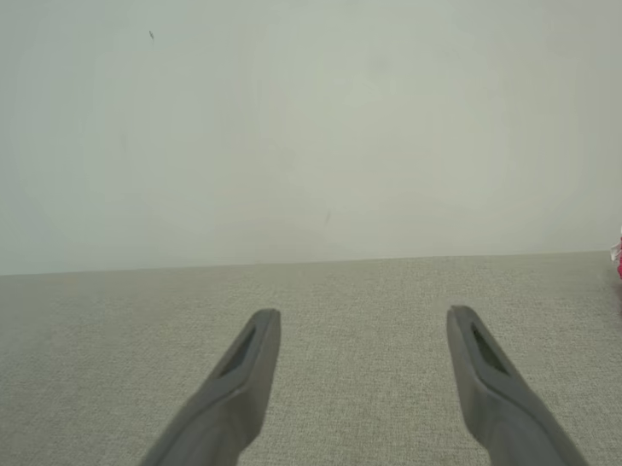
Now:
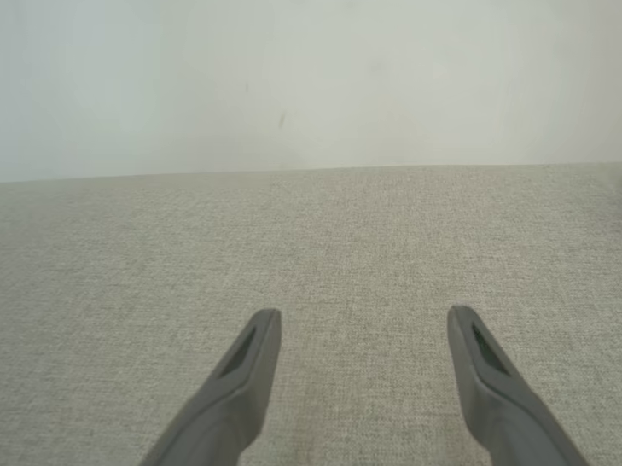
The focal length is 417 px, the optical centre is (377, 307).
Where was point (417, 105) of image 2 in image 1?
[441, 205]
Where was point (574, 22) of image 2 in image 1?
[567, 140]
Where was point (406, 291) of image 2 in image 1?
[438, 362]
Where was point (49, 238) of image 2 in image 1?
[172, 322]
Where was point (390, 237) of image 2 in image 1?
[424, 321]
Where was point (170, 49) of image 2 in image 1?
[245, 167]
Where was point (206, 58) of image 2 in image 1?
[272, 173]
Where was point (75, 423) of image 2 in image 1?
hidden
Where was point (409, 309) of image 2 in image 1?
[440, 375]
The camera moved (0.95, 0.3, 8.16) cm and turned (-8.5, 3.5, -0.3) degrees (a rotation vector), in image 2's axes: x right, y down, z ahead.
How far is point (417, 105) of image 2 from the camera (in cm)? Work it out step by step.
In image 1: (441, 205)
Lens distortion: small
With the camera's turn undone = (441, 205) rotated by (8.5, -3.5, 0.3) degrees = (418, 138)
Shift in y = 138 - 105 = 33 px
Pixels from centre = 138 - 307 = -169 px
Depth = (focal length * move down - pixels from centre * move ahead) / shift = (417 * 0.3 - (-169) * 8.16) / 33 = (125.1 - (-1379.04)) / 33 = 1504.14 / 33 = 45.6 cm
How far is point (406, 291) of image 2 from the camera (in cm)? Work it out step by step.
In image 1: (438, 362)
Lens distortion: small
With the camera's turn undone = (438, 362) rotated by (8.5, -3.5, 0.3) degrees = (412, 300)
Shift in y = 300 - 291 = 9 px, too small to triangulate
Depth by eye ≈ 19.9 cm
